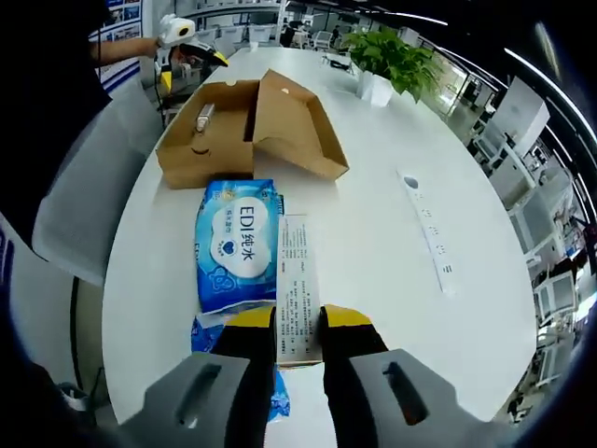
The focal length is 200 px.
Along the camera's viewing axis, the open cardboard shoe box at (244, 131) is 40.6 cm out.
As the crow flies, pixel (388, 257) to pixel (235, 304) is 23.5 cm.
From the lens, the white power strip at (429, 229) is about 33.3 cm away.
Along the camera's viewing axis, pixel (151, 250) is 23.7 cm out.
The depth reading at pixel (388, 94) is 58.2 cm.
